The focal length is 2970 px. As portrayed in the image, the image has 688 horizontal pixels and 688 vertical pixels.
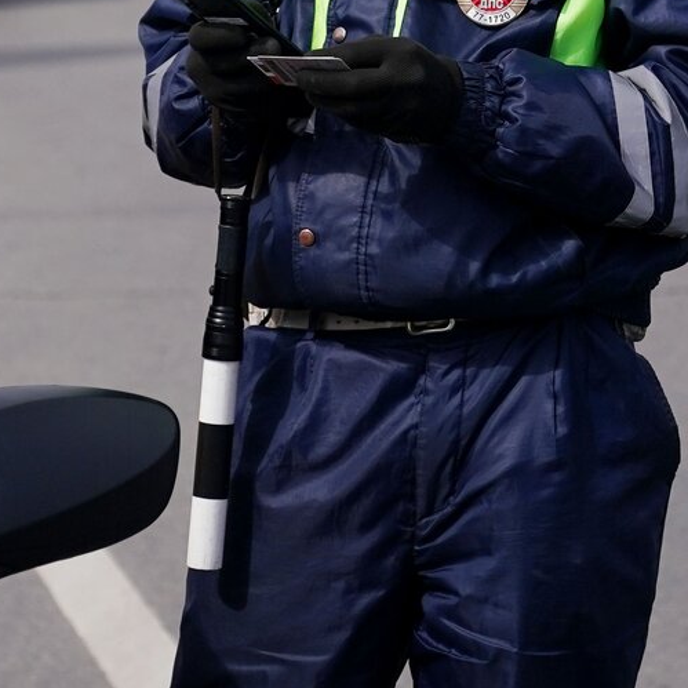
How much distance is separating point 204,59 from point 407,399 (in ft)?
1.26

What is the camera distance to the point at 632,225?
285cm

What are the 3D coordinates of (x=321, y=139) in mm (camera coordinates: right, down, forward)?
(-22, -200, 2899)

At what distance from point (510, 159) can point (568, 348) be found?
243 mm

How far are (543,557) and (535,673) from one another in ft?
0.39

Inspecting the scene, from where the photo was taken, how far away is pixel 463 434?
2878 millimetres

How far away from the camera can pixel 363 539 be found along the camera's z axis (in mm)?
2913

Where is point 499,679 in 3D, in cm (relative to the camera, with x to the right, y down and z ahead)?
(15, 33, 291)

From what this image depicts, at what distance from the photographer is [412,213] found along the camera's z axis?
2834 mm

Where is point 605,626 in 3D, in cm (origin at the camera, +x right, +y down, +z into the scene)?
(26, 28, 294)

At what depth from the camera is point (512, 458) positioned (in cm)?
286

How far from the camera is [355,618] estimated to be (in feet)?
9.63

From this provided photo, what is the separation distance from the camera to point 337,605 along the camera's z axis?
2.93m

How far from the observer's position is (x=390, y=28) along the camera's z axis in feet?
9.47

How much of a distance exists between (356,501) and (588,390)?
25 centimetres

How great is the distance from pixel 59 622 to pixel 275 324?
2.82 m

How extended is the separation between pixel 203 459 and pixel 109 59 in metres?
12.5

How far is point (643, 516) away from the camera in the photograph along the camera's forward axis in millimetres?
2955
